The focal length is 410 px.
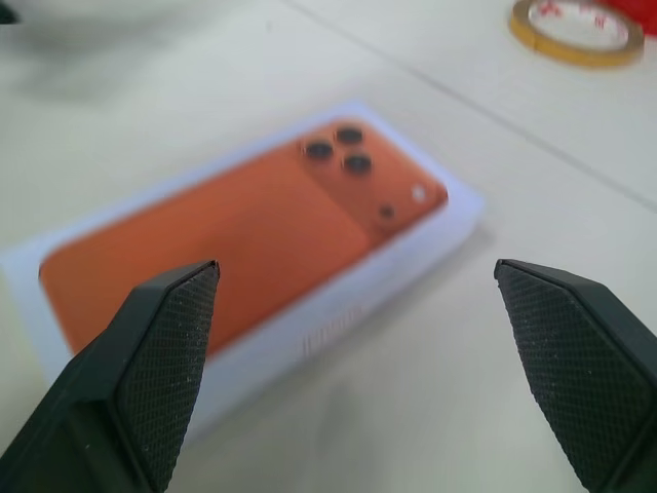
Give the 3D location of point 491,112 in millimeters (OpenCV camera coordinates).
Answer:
(115, -92, 278)

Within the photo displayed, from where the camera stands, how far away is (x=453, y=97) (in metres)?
0.29

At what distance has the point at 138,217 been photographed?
0.17 meters

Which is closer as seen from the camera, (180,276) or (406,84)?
(180,276)

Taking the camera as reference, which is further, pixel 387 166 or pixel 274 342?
pixel 387 166

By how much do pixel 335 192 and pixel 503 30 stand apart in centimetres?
27.8

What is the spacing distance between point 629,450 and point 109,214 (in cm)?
18.4

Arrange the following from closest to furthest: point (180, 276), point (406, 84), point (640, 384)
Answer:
point (640, 384) → point (180, 276) → point (406, 84)

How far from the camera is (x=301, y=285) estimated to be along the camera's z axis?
155 mm

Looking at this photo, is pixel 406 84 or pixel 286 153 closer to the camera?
pixel 286 153

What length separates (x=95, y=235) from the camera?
0.16m

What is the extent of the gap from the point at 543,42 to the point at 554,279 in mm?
331

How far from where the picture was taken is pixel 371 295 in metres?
0.17

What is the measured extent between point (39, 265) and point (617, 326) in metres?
0.18

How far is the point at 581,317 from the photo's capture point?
2.77 inches

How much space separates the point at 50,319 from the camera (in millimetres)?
141

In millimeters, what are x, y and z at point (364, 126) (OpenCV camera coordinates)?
(22, -64, 216)

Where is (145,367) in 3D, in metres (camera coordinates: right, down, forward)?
(-0.028, 0.019, 0.063)

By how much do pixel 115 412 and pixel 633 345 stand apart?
0.254 ft

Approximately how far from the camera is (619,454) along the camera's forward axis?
0.06m

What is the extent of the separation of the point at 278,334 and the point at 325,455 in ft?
0.14

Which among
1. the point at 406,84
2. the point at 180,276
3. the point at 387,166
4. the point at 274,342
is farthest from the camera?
the point at 406,84

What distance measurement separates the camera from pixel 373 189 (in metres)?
0.19
